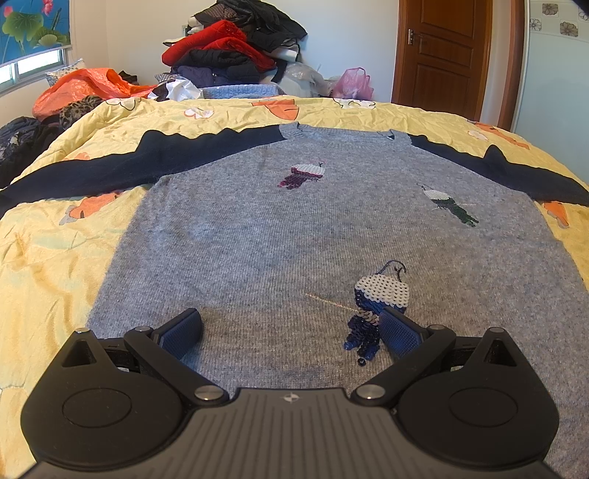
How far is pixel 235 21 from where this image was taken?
48.09 inches

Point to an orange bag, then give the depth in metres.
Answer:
(84, 88), 0.565 metres

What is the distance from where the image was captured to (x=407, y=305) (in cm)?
14.6

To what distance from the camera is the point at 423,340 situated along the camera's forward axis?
0.089 m

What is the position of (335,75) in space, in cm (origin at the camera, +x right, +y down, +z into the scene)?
(35.8, -133.9, 186.0)

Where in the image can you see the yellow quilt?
[48, 258]

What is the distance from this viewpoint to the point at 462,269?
6.50 inches

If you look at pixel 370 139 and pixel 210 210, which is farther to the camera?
pixel 370 139

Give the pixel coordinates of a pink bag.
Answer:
(353, 82)

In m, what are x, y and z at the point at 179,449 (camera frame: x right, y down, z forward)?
(-0.021, 0.039, 0.039)

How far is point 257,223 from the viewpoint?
0.656 feet

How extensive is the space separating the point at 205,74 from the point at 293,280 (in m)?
1.520

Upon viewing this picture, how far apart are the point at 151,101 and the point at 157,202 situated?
529 millimetres

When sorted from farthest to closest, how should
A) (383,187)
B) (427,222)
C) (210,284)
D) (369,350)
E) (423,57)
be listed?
(423,57), (383,187), (427,222), (210,284), (369,350)

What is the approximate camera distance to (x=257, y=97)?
2.236 ft

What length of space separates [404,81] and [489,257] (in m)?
2.231

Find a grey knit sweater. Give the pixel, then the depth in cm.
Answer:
(294, 229), 19.6 cm

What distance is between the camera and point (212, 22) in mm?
1222

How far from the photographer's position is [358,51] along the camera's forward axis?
1722 millimetres

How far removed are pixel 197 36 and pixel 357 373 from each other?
5.738ft

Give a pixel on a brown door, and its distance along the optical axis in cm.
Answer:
(441, 52), 157.3 cm

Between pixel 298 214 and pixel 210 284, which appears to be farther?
pixel 298 214
